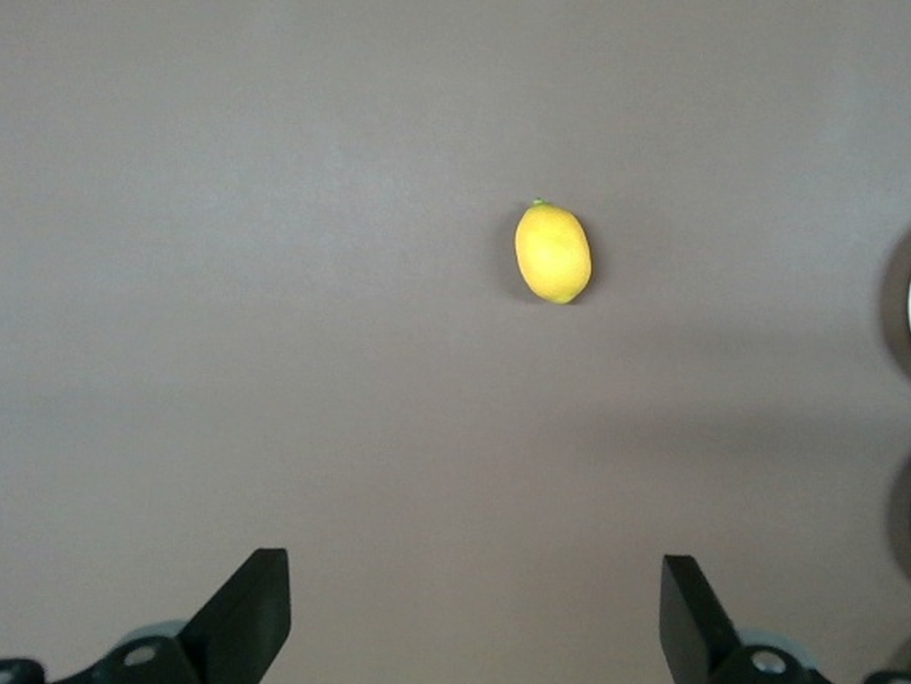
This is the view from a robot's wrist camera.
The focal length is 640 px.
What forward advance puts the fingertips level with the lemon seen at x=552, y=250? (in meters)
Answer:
0.377
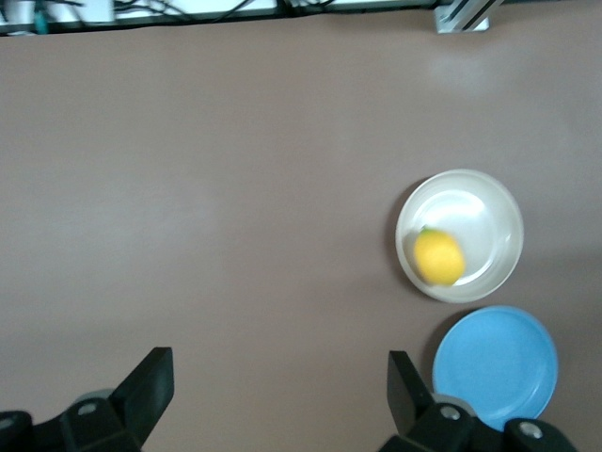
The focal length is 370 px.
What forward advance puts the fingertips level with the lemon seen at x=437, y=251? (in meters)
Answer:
0.348
